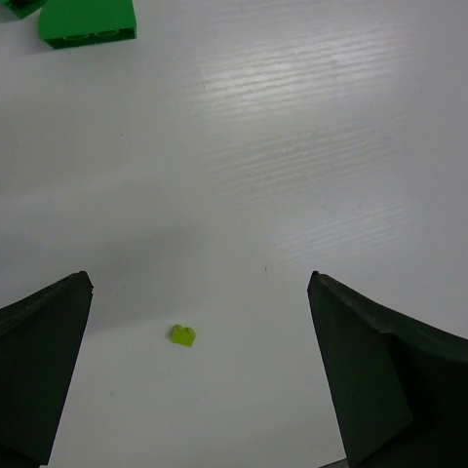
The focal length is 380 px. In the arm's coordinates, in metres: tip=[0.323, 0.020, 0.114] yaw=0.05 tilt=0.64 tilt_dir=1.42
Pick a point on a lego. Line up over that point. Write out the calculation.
Lego: pixel (69, 23)
Spot straight below the gripper: (179, 223)
Gap right in the picture ≈ -0.053 m
Gap up in the picture ≈ 0.109 m
Picture right, in the arm's axes = (cos(yaw), sin(yaw)) = (cos(0.05), sin(0.05)) = (0.999, 0.050)
Picture up, in the arm's axes = (-sin(yaw), cos(yaw)) = (-0.050, 0.999)
Move = gap right × picture right + gap up × picture up = -0.053 × (0.999, 0.050) + 0.109 × (-0.050, 0.999) = (-0.058, 0.106) m
Goal = tip + move = (0.323, 0.020) + (-0.058, 0.106) = (0.265, 0.126) m
Distance to move = √((-0.058)² + 0.106²) = 0.121 m
Lined up to begin with (within 0.02 m)? 0.121 ≥ 0.02, so no
